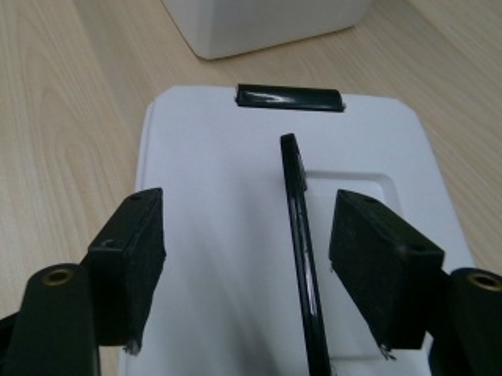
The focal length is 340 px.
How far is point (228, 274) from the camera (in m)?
0.166
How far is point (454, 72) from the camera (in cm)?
29.1
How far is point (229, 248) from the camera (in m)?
0.172
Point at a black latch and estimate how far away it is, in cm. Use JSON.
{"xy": [287, 97], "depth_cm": 21.4}
